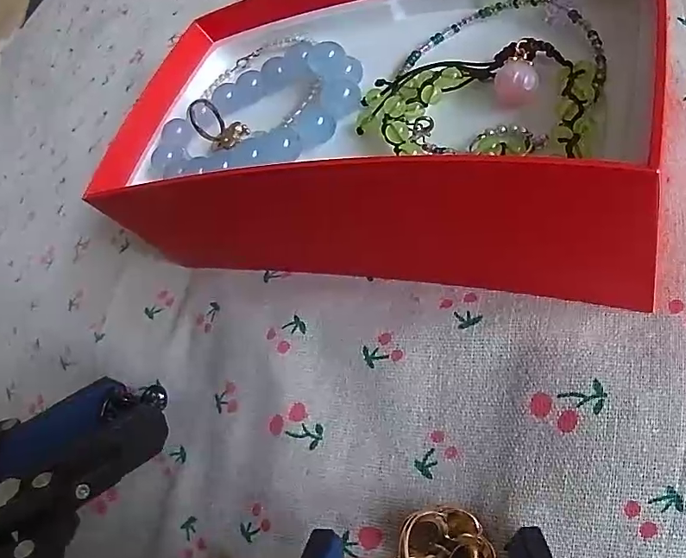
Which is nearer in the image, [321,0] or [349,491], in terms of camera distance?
[349,491]

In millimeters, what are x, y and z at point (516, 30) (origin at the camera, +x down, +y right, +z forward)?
(-75, 46, 137)

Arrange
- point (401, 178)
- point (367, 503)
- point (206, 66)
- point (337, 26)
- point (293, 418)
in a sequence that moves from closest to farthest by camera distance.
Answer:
point (401, 178) < point (367, 503) < point (293, 418) < point (337, 26) < point (206, 66)

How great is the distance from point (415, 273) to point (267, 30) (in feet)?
0.398

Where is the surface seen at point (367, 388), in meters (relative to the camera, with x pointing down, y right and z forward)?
(0.030, 0.007, 0.146)

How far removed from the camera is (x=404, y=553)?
0.114 m

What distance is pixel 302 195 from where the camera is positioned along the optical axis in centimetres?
12.9

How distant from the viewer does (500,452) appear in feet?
0.397

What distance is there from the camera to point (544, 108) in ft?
0.395

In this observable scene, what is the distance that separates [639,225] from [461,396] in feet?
0.213

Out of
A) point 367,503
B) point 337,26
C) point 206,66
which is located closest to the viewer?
point 367,503

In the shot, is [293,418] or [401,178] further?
[293,418]

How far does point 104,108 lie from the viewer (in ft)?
1.050

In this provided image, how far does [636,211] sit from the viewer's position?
8.7cm

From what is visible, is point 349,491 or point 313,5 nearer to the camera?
point 349,491

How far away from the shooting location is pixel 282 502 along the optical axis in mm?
144

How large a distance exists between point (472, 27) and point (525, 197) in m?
0.079

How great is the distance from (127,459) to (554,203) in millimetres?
143

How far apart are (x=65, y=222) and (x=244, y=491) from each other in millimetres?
205

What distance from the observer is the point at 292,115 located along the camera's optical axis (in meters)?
0.167

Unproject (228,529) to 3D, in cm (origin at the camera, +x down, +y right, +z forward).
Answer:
(7.5, -3.8, 14.9)

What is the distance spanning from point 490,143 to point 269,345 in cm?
9.3

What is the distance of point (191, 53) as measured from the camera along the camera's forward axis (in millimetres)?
206
